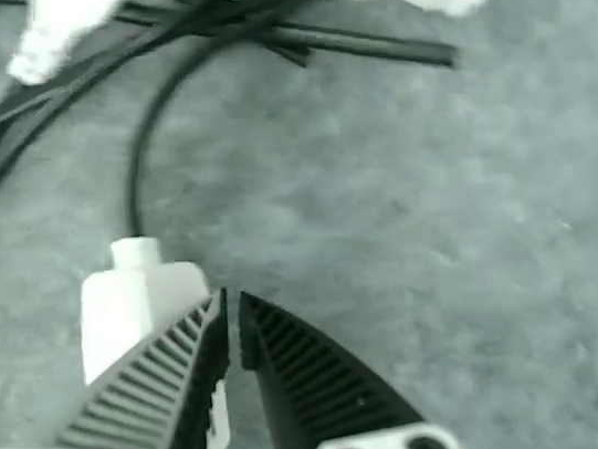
[request] Tell me if point 312,186 is farther away than point 113,427.
[reply] Yes
[request] Tell me if point 432,249 is farther away than point 310,417.
[reply] Yes
[request] Tell me if point 65,231 is farther away than point 140,407.
[reply] Yes
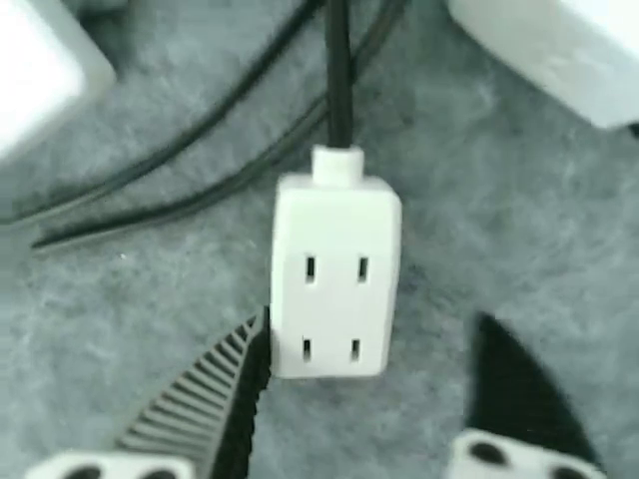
[request] Tell me if point 220,399 is farther away than point 133,257.
[reply] No
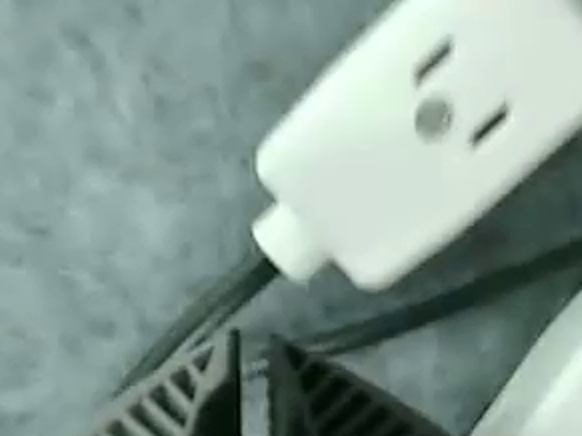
[request] Tell me if point 523,29 is farther away than point 1,219.
[reply] No
